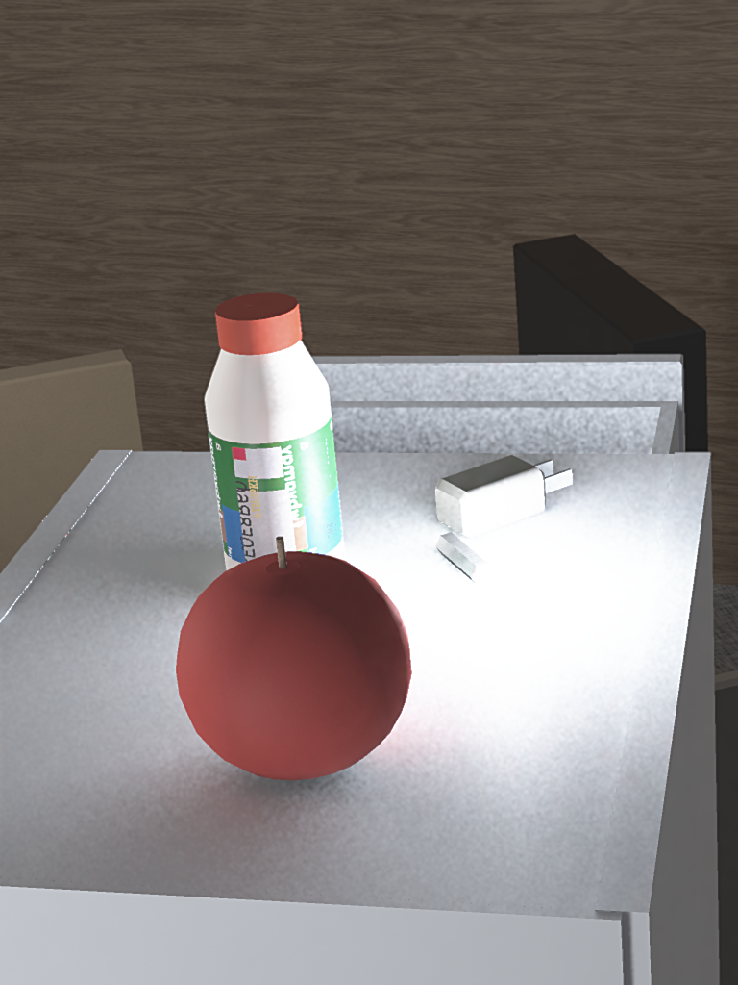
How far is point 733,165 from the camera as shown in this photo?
11.956 feet

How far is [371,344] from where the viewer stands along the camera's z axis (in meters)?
4.083

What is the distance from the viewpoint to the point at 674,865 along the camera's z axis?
658mm

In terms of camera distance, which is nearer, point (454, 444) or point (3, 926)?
point (3, 926)

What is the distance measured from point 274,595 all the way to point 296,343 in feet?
0.472

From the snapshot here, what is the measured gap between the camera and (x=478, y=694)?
0.681 meters

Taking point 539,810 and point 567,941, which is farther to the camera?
point 539,810

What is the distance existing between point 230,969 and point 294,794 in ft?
0.202

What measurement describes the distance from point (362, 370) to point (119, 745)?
0.392 m

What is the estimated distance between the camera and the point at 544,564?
30.14 inches

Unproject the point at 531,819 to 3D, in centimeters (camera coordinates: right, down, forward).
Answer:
(4.9, 9.8, 61.1)

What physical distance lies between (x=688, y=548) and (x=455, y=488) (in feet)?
0.304

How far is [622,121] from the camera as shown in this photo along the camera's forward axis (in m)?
3.689

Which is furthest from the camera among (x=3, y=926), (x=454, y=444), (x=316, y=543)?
(x=454, y=444)

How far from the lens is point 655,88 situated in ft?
11.943

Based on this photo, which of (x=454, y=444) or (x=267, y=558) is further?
(x=454, y=444)

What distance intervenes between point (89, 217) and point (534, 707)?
143.99 inches

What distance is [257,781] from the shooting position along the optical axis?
2.110 feet

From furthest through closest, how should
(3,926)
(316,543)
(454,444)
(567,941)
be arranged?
1. (454,444)
2. (316,543)
3. (3,926)
4. (567,941)

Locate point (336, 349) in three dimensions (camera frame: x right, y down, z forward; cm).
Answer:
(-6.5, -29.0, 411.9)

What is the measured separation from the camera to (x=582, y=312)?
2836mm

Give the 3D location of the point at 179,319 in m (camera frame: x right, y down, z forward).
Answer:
(-0.397, -0.361, 4.235)

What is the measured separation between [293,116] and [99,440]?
1.409 m
